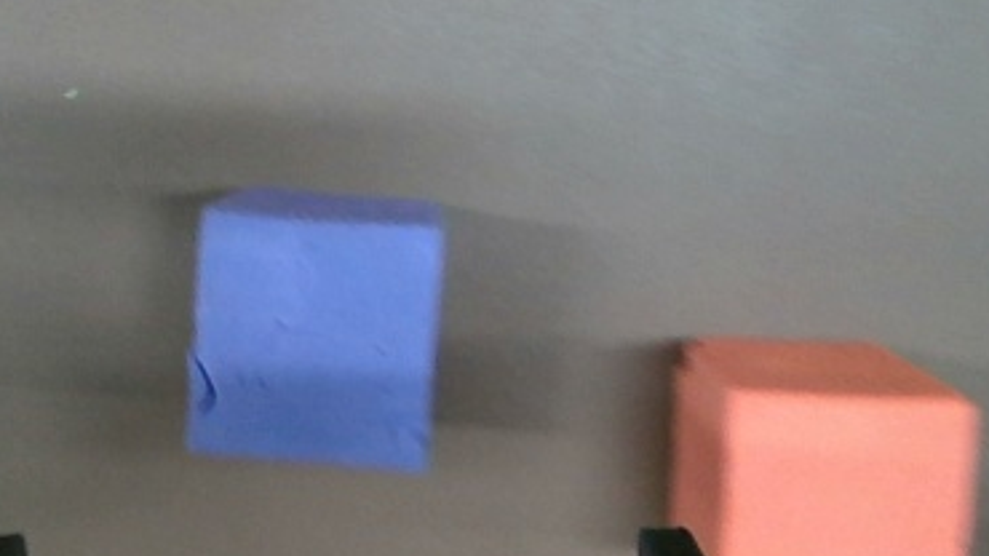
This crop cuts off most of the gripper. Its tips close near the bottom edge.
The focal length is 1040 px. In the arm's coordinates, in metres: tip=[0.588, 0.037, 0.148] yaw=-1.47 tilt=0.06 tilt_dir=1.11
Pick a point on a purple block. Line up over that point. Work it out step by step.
Purple block: at (316, 327)
Spot straight below the gripper: (374, 383)
Offset right in the picture ≈ -0.014 m
Offset up in the picture ≈ 0.013 m
Picture right, in the arm's axes = (cos(yaw), sin(yaw)) = (cos(-1.47), sin(-1.47)) = (0.101, -0.995)
Picture up, in the arm's axes = (-sin(yaw), cos(yaw)) = (0.995, 0.101)
Move = offset right · picture right + offset up · picture up = -0.014 · (0.101, -0.995) + 0.013 · (0.995, 0.101) = (0.012, 0.015) m
Target = tip + move = (0.588, 0.037) + (0.012, 0.015) = (0.600, 0.052) m
Length of the move = √(0.012² + 0.015²) = 0.019 m
Lined up before moving (within 0.02 m)? 0.019 < 0.02, so yes
